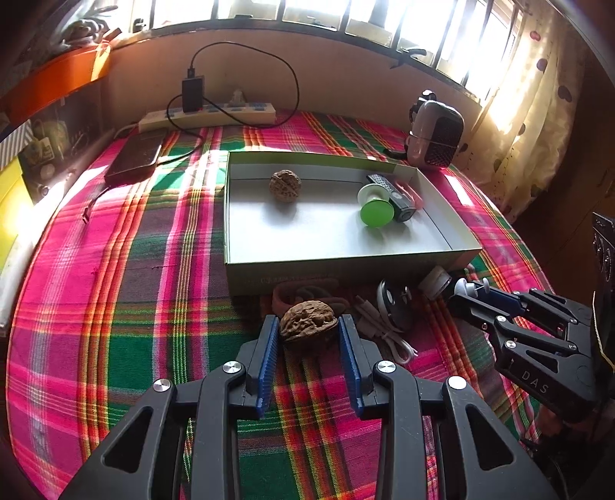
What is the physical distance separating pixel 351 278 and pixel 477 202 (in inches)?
14.93

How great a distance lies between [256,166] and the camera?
233 mm

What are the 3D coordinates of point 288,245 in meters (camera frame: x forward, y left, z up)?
(0.194, 0.015, 0.013)

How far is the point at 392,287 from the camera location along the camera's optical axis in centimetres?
15.8

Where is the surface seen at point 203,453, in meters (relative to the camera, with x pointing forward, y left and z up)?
(0.040, 0.026, -0.048)

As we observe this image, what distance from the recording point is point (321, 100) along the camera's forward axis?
18.16 inches

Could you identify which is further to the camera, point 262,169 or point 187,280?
point 262,169

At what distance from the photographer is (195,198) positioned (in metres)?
0.212

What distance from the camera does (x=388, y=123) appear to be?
0.534 meters

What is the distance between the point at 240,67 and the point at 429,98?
0.383m

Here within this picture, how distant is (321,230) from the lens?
0.213 metres

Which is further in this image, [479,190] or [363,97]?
[363,97]

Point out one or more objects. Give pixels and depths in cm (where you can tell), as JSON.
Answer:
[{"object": "brown rubbery strap", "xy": [303, 294]}, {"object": "wrinkly brown walnut", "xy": [308, 321], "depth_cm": 11.0}, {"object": "shallow green-edged cardboard box", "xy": [346, 265], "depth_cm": 15.5}, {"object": "pink curved plastic clip", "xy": [409, 194]}]

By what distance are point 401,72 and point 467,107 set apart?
28.9cm

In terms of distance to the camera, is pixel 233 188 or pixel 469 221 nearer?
pixel 233 188

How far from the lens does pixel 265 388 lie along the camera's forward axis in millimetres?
75

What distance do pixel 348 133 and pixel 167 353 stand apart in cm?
46.1

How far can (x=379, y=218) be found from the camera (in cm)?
22.1
